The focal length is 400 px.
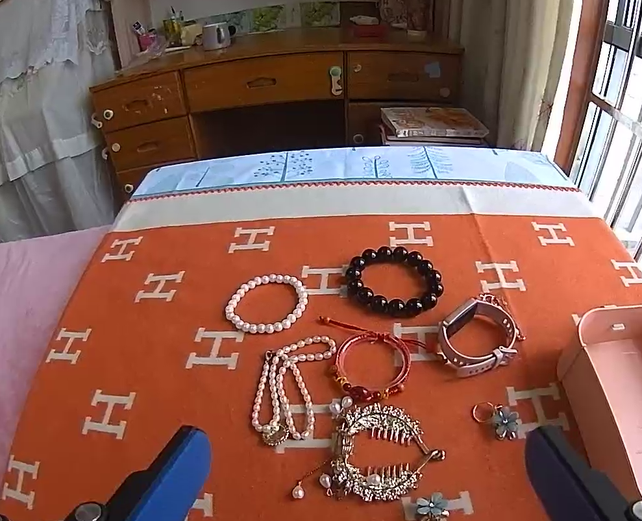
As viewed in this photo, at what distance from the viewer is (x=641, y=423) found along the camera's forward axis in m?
0.22

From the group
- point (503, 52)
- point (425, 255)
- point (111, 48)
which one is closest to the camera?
point (425, 255)

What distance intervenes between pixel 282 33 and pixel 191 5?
45.6cm

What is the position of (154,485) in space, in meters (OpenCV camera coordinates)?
(-0.041, 0.051, 0.077)

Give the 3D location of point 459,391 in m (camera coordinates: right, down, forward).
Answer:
(0.104, 0.098, 0.276)

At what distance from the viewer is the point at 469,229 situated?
426mm

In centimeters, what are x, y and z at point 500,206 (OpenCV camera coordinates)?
(22.0, -7.2, 46.0)

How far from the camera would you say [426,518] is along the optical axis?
205mm

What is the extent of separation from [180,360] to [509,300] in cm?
30.2

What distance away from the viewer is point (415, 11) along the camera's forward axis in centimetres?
112.4

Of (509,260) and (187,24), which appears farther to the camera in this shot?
(187,24)

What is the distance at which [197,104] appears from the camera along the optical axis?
1.15 metres

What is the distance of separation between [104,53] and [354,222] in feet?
4.55

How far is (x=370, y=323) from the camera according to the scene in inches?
13.21

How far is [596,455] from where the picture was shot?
20.4 cm

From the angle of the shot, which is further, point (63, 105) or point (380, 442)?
point (63, 105)

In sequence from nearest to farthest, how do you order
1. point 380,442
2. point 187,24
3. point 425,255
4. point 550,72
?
point 380,442
point 425,255
point 550,72
point 187,24

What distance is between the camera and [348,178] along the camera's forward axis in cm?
52.8

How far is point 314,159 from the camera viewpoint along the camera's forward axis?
58.6 centimetres

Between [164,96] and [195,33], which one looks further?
[195,33]

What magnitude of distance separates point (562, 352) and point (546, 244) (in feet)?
0.56

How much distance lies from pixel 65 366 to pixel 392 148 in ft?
1.74
